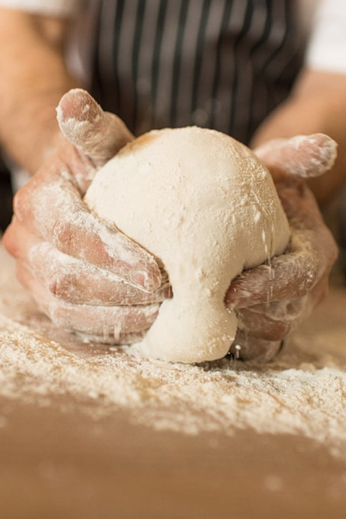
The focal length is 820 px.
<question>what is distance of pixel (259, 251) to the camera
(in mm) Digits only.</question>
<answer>549</answer>
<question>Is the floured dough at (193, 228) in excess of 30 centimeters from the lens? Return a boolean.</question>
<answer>true</answer>
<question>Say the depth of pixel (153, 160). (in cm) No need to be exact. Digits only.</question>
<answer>56</answer>
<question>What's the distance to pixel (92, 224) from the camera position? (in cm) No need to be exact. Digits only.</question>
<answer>54</answer>
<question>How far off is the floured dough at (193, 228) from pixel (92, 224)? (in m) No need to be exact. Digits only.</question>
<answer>0.07</answer>
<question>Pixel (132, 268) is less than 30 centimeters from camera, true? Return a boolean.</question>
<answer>false</answer>
